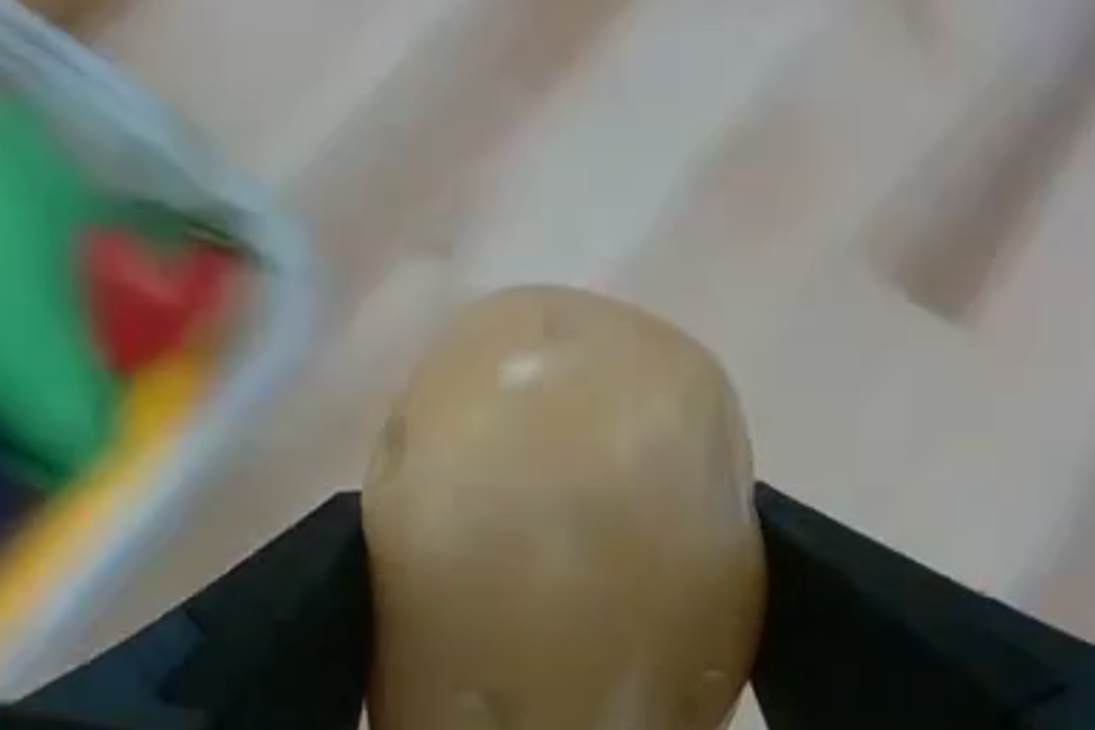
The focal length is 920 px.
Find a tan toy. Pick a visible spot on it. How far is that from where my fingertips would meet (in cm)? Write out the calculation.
Where the fingertips would meet: pixel (547, 530), depth: about 11.0 cm
Tan toy: pixel (561, 533), depth: about 8.5 cm
Ahead = object depth - fingertip depth = 8.5 - 11.0 = -2.5 cm
Right of the fingertips: about -0.1 cm
Down from the fingertips: about -0.4 cm
Straight-line distance = sqrt(ahead^2 + right^2 + down^2) = sqrt((-2.5)^2 + (-0.1)^2 + (-0.4)^2) = 2.5 cm
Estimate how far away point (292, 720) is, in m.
0.072
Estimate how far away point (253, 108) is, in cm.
25.1
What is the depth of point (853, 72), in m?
0.273
